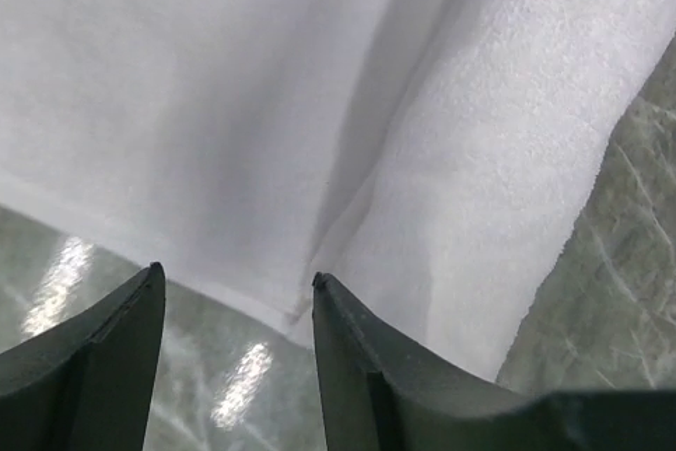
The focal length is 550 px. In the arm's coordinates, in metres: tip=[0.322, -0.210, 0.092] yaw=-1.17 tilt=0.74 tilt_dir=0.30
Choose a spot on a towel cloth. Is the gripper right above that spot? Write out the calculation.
Towel cloth: pixel (251, 84)
Spot straight below the gripper: (229, 233)
Error right in the picture ≈ 0.008 m
Error up in the picture ≈ 0.061 m
Picture right, in the arm's axes = (cos(yaw), sin(yaw)) = (cos(-1.17), sin(-1.17)) = (0.390, -0.921)
Picture up, in the arm's axes = (-sin(yaw), cos(yaw)) = (0.921, 0.390)
Move = error right × picture right + error up × picture up = 0.008 × (0.390, -0.921) + 0.061 × (0.921, 0.390) = (0.059, 0.016) m
New position = tip + move = (0.322, -0.210) + (0.059, 0.016) = (0.381, -0.194) m
Length of the move = √(0.059² + 0.016²) = 0.061 m
Lined up (within 0.02 m)? 0.061 ≥ 0.02, so no
